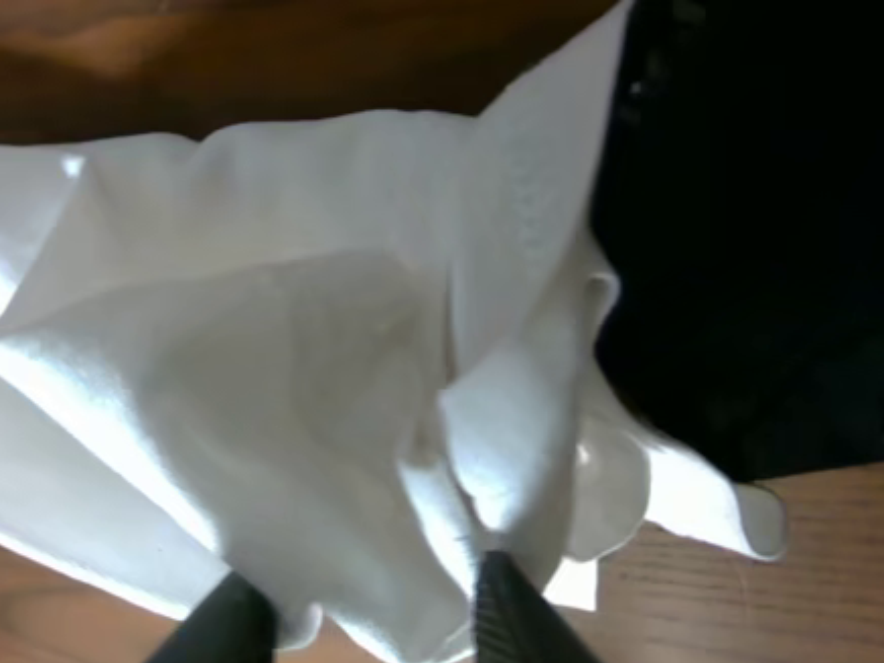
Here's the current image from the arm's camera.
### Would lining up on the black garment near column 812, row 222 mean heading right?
yes

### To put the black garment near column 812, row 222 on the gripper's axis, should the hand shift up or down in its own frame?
In gripper coordinates, pointing straight at the black garment near column 812, row 222 requires the gripper to move up.

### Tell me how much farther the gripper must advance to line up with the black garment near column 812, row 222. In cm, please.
Along the gripper's pointing direction, the black garment near column 812, row 222 lies ahead of the fingertips by 3.9 cm.

